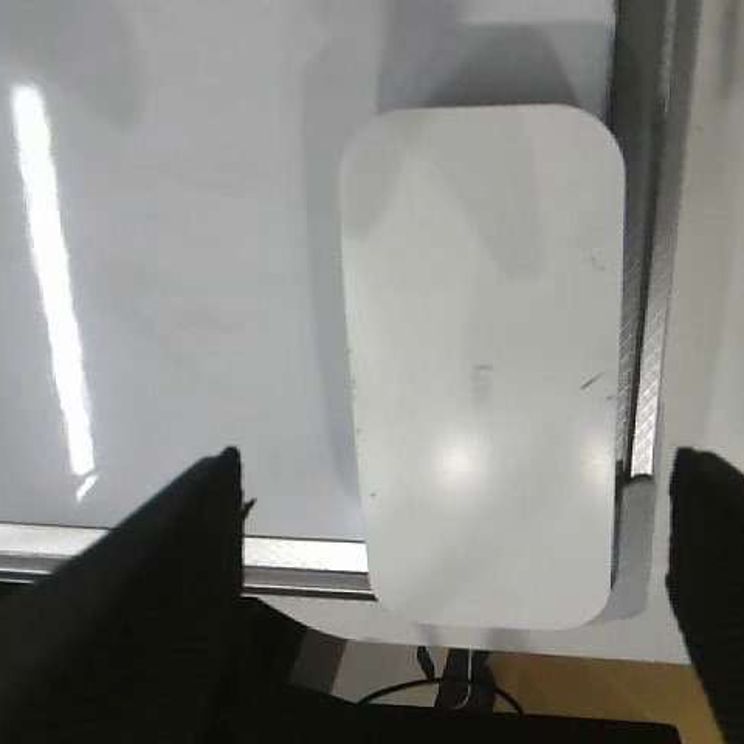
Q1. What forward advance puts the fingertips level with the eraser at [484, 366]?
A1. 57 millimetres

